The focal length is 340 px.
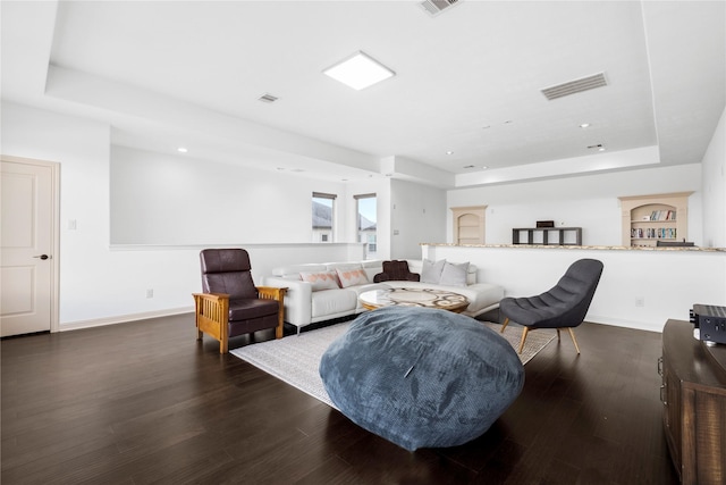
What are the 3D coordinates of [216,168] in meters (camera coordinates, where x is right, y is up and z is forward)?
(-2.88, 1.45, 6.75)

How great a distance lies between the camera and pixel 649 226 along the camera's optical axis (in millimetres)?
6797

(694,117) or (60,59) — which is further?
(694,117)

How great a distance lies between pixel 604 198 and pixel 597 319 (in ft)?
11.8

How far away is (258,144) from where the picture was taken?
5.08 meters

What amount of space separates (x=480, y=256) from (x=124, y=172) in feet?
20.1

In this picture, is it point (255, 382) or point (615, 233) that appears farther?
point (615, 233)

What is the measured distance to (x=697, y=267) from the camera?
4.15 meters

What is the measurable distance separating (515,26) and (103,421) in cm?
402

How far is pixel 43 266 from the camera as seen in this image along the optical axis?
13.0 feet

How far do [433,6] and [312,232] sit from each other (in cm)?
642

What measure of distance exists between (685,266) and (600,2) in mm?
3506

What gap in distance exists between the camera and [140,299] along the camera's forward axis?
15.5 feet

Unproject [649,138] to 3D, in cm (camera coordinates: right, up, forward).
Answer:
(460, 168, 552)

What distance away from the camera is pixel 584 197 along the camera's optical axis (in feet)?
24.2

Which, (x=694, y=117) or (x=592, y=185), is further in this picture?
(x=592, y=185)

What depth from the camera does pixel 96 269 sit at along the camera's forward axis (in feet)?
14.1

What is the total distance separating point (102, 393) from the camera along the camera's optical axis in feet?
8.20

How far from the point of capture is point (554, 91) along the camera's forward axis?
12.7 ft

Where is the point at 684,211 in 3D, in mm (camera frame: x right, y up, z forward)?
(5917, 563, 6324)

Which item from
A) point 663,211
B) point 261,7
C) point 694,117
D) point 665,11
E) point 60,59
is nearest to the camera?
point 665,11

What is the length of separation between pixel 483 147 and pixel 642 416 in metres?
4.83

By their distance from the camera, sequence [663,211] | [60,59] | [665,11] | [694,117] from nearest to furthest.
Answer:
[665,11] → [60,59] → [694,117] → [663,211]
